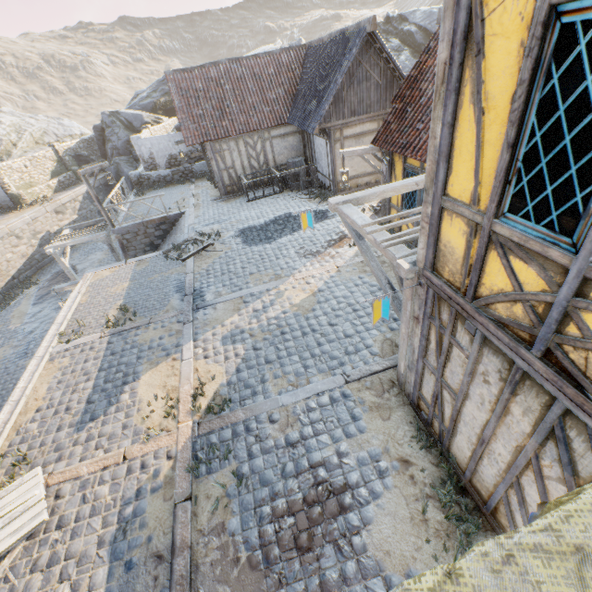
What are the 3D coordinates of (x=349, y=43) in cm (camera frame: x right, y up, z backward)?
(206, 977, -1147)

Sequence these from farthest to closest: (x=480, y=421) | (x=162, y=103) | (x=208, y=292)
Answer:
(x=162, y=103) → (x=208, y=292) → (x=480, y=421)

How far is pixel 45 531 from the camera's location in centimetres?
489

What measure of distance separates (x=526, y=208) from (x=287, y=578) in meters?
5.12

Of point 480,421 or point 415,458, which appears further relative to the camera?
point 415,458

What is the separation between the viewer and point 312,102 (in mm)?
13117

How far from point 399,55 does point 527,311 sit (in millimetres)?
30740

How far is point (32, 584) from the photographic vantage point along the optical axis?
4.37 m

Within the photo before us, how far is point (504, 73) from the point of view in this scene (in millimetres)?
2094

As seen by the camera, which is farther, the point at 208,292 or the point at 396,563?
the point at 208,292

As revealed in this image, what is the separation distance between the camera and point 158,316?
355 inches

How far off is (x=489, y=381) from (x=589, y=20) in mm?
2987

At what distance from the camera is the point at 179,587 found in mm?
4023

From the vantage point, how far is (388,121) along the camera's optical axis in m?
8.94

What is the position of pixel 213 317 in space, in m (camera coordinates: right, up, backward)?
(-2.40, -0.63, -8.57)

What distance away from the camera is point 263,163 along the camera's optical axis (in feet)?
54.0

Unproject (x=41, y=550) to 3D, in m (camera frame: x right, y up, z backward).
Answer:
(-4.03, -4.03, -4.68)

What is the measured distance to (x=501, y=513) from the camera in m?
3.77

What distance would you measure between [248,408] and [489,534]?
424 centimetres

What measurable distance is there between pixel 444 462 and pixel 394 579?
1.74 meters

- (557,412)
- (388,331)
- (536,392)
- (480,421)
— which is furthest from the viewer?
(388,331)

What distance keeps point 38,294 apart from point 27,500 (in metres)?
17.8
